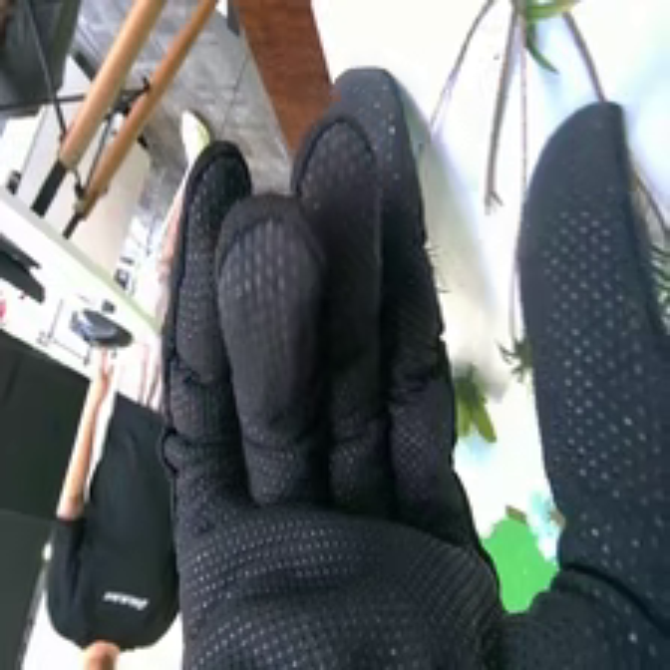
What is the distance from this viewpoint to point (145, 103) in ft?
2.77

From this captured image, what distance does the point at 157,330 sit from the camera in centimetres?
66.4

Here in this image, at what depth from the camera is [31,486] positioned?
52.7 centimetres

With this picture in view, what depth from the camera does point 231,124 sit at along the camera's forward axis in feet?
5.00

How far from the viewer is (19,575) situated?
0.52 metres

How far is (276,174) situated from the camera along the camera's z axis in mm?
1616

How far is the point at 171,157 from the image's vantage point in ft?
6.15

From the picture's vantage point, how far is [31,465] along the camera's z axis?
1.742 feet

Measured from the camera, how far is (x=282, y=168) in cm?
156.9
